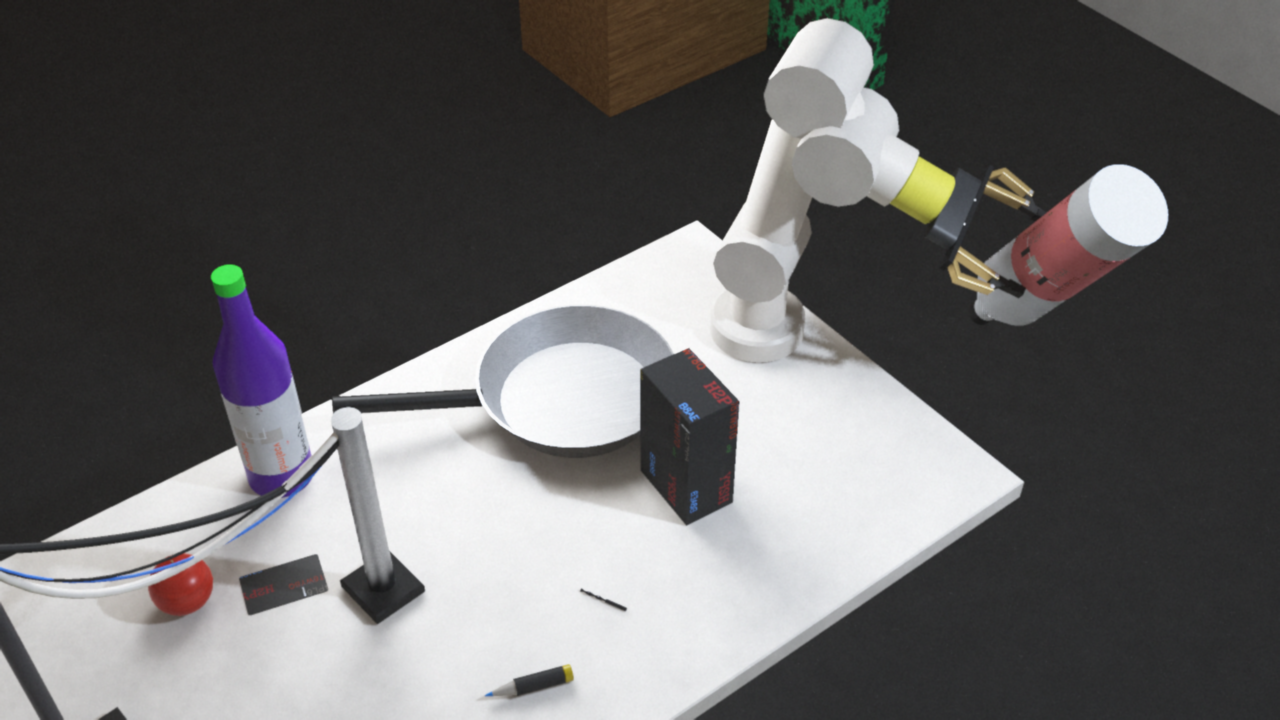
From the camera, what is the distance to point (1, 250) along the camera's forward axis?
320.3cm

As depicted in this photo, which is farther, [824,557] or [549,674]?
[824,557]

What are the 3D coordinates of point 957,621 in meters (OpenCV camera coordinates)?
(0.557, 0.459, 2.471)

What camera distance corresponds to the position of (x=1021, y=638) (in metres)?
2.445

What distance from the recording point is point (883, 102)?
59.72 inches

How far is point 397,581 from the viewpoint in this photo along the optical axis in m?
1.489

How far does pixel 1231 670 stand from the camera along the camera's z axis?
7.867 ft

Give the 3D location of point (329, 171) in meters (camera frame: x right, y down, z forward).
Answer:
(-0.752, -0.457, 3.411)

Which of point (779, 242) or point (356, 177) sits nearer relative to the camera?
point (779, 242)

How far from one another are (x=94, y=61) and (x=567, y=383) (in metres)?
2.599

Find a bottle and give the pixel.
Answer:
(1074, 245)

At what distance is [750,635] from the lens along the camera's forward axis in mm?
1457

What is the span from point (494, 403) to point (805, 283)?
1556 millimetres

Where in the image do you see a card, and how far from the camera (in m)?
(283, 584), 1.504 m

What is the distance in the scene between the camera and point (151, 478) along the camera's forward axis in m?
2.713

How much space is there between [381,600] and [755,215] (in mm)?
598

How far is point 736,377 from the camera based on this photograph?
1.725 meters

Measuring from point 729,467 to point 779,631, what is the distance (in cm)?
18.6

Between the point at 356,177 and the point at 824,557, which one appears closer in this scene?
the point at 824,557
